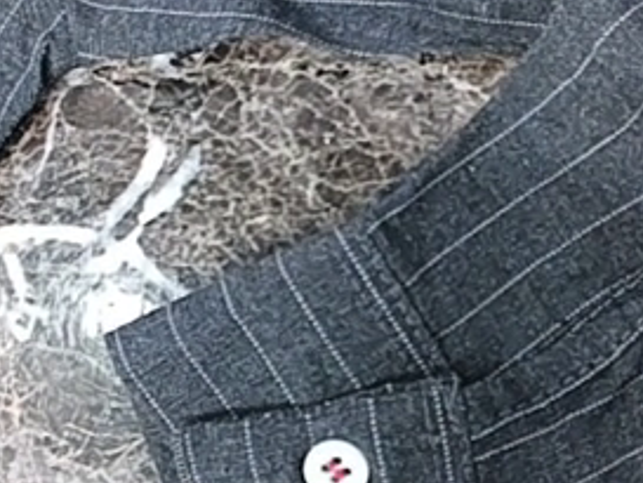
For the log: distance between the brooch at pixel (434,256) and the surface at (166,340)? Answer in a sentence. I don't see the brooch anywhere in the frame.
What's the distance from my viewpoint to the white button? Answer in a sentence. Its depth is about 13.6 cm.
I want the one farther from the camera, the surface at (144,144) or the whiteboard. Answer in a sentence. No whiteboard in view, so I can't say.
